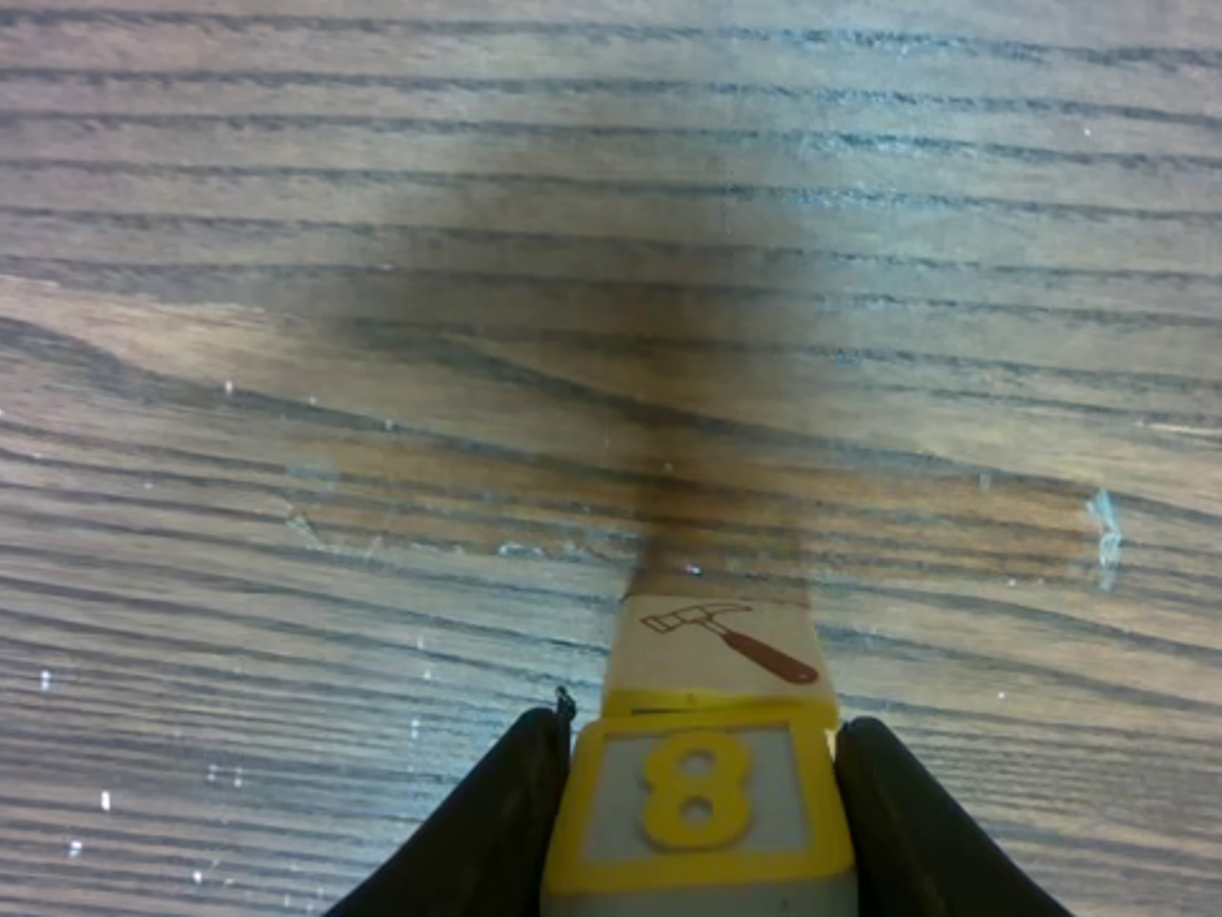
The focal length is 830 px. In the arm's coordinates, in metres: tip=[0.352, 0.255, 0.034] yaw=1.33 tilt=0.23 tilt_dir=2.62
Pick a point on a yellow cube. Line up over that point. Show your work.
Yellow cube: pixel (701, 816)
Spot straight below the gripper: (723, 758)
Gap right in the picture ≈ -0.003 m
Gap up in the picture ≈ 0.004 m
Picture right, in the arm's axes = (cos(yaw), sin(yaw)) = (cos(1.33), sin(1.33)) = (0.238, 0.971)
Picture up, in the arm's axes = (-sin(yaw), cos(yaw)) = (-0.971, 0.238)
Move = gap right * picture right + gap up * picture up = -0.003 * (0.238, 0.971) + 0.004 * (-0.971, 0.238) = (-0.005, -0.002) m
New position = tip + move = (0.352, 0.255) + (-0.005, -0.002) = (0.347, 0.253) m
Length of the move = sqrt((-0.005)^2 + (-0.002)^2) = 0.005 m
Lined up before moving (within 0.02 m)? 0.005 < 0.02, so yes
